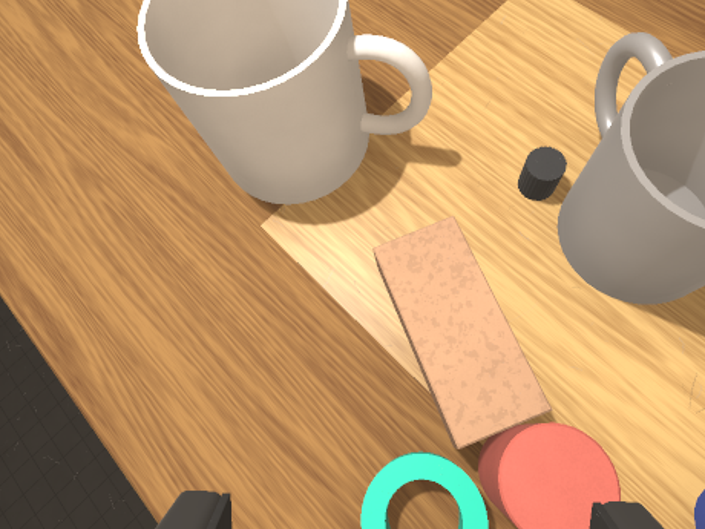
Distance, the box at pixel (459, 333) to the cylinder at pixel (547, 482)? (in millimetres)
68 millimetres

Which sits in front relative to the camera, the box at pixel (459, 333) or the cylinder at pixel (547, 482)?
The cylinder

From where the camera is, is the spot at (89, 213) the more distant one compared to the mug at pixel (682, 160)? Answer yes or no.
Yes

is the cap at pixel (541, 174) further away than 300 millimetres from cam
Answer yes or no.
No

